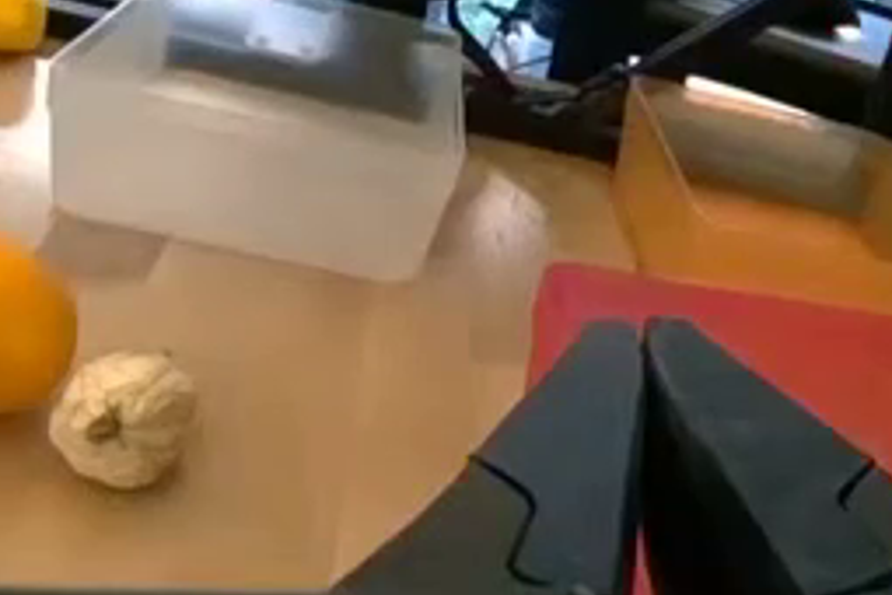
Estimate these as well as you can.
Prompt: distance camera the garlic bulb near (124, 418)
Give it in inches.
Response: 13.2 in

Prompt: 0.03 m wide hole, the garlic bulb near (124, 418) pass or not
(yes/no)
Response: no

